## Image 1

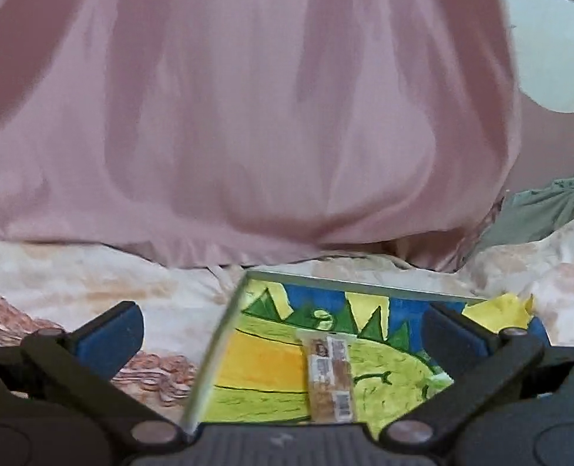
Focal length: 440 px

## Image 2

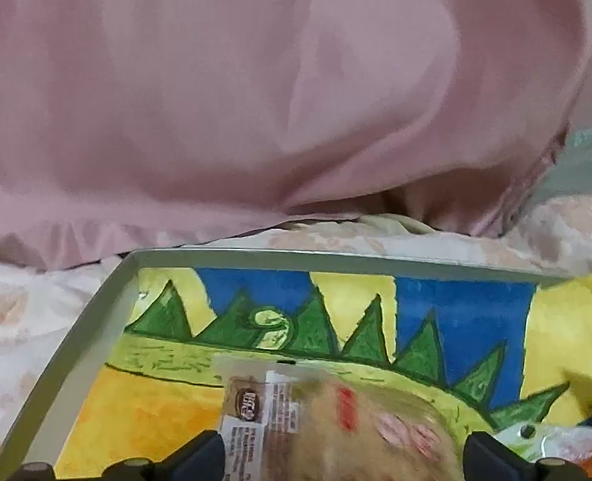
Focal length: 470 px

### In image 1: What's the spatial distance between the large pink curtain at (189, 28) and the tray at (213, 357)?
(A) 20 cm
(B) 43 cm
(B) 43 cm

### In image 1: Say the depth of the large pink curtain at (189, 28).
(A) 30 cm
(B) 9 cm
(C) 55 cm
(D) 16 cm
(C) 55 cm

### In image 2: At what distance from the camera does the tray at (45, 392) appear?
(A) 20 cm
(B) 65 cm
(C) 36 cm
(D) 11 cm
(A) 20 cm

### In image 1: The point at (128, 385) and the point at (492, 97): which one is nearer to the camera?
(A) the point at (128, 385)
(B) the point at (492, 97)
(A) the point at (128, 385)

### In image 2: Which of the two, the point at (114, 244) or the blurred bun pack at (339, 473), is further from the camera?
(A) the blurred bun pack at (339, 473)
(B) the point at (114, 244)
(B) the point at (114, 244)

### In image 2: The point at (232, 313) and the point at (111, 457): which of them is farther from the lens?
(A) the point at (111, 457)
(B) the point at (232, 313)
(B) the point at (232, 313)

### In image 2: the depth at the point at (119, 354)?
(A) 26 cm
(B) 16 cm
(A) 26 cm

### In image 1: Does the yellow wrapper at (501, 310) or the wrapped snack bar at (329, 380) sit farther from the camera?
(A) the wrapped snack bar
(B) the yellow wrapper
(B) the yellow wrapper

